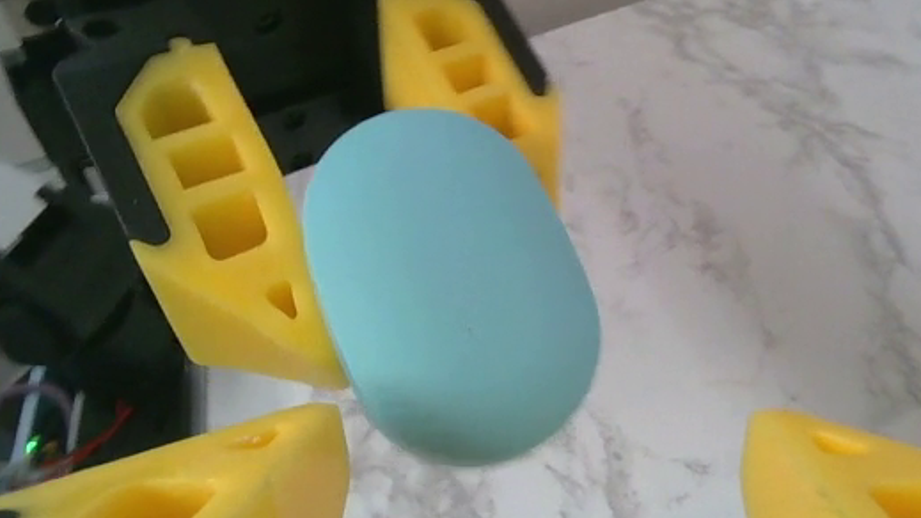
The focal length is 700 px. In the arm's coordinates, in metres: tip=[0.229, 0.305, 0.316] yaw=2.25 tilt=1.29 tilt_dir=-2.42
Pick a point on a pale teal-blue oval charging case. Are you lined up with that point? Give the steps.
Pale teal-blue oval charging case: pixel (444, 265)
Going straight down, the gripper lands: below the picture
Gap right in the picture ≈ -0.014 m
Gap up in the picture ≈ 0.024 m
Picture right, in the arm's axes = (cos(yaw), sin(yaw)) = (cos(2.25), sin(2.25)) = (-0.628, 0.778)
Picture up, in the arm's axes = (-sin(yaw), cos(yaw)) = (-0.778, -0.628)
Move = gap right * picture right + gap up * picture up = -0.014 * (-0.628, 0.778) + 0.024 * (-0.778, -0.628) = (-0.010, -0.026) m
Target = tip + move = (0.229, 0.305) + (-0.010, -0.026) = (0.219, 0.279) m
Length of the move = sqrt((-0.010)^2 + (-0.026)^2) = 0.028 m
Lined up (within 0.02 m)? 0.028 >= 0.02, so no
